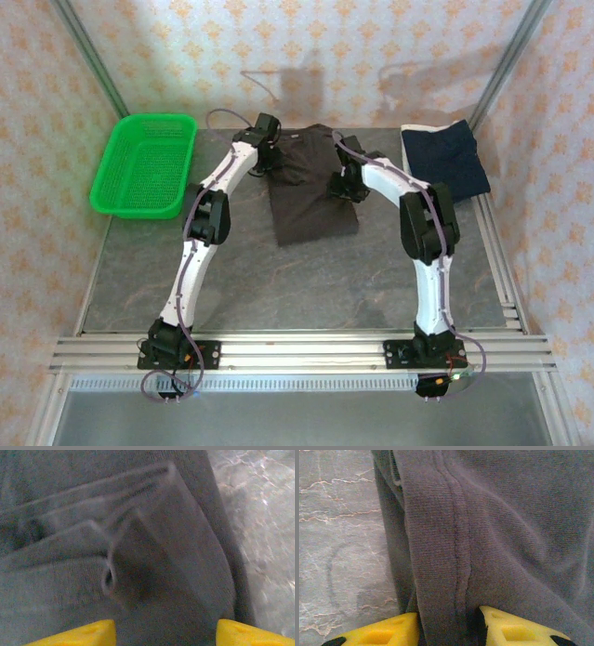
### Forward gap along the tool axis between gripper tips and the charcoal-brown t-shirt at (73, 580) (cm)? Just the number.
2.1

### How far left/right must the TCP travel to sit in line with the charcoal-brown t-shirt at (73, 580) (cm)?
4.8 to the left

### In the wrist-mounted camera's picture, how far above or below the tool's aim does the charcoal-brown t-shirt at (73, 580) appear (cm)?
1.2 up

